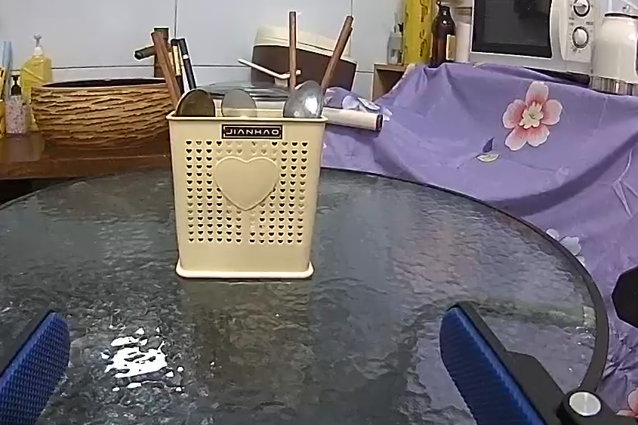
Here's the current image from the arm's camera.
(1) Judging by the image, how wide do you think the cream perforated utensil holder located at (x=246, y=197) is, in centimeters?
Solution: 13.1 centimeters
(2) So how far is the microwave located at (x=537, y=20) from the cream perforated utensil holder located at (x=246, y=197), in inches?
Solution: 39.1 inches
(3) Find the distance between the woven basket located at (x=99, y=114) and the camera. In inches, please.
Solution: 37.5 inches
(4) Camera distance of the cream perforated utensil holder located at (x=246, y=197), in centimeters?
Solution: 42.3 centimeters
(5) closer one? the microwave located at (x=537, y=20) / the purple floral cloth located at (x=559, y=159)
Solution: The purple floral cloth
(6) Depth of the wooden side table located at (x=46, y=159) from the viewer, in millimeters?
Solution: 922 millimeters
